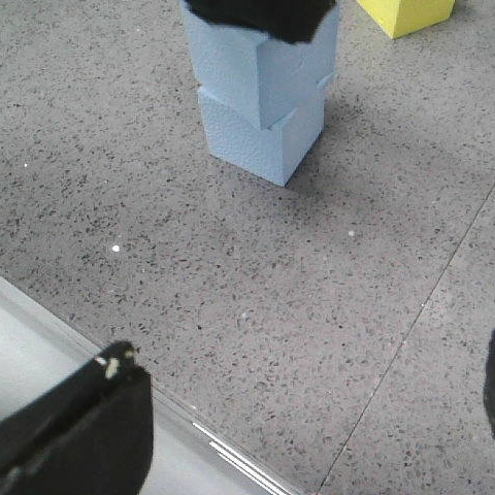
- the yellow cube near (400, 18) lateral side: Right.
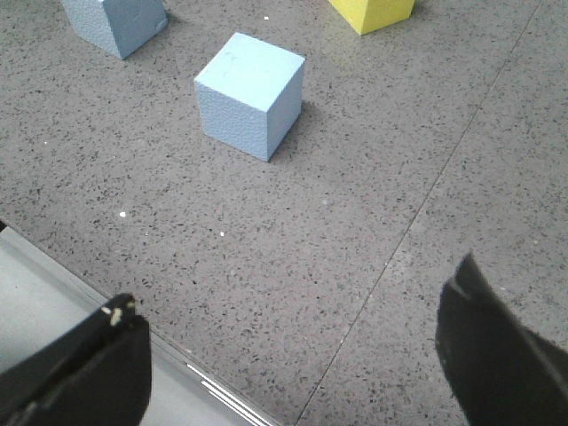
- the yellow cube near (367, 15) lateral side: Right.
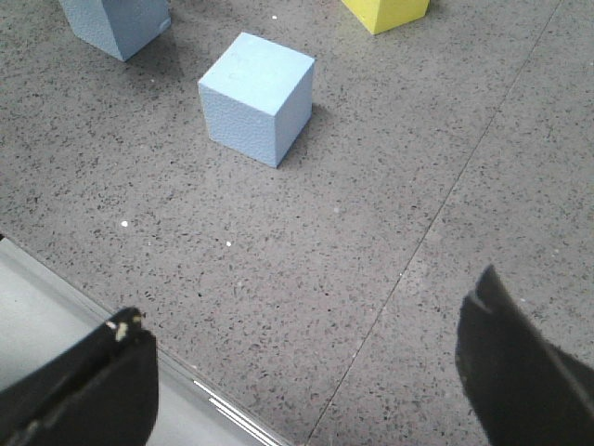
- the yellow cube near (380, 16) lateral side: Right.
